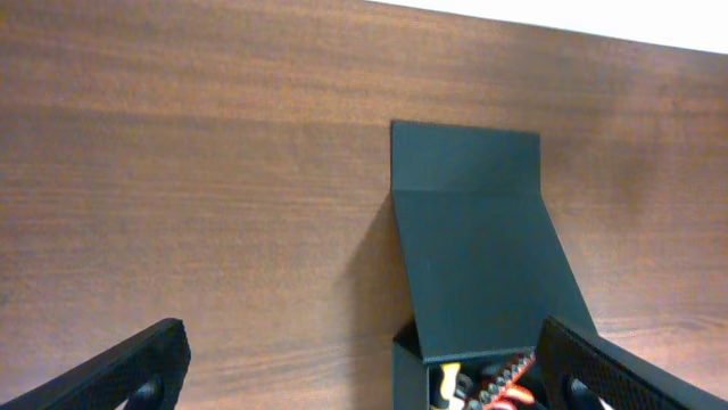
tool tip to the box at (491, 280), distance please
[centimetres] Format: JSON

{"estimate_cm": 32.6}

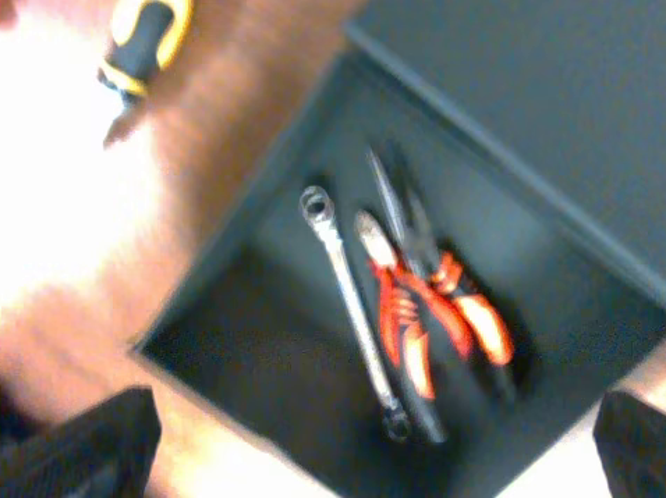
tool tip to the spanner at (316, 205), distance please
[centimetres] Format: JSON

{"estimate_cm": 18.9}

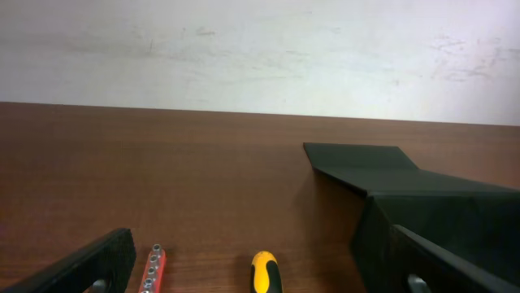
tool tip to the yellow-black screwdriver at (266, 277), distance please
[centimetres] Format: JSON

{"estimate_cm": 16.3}

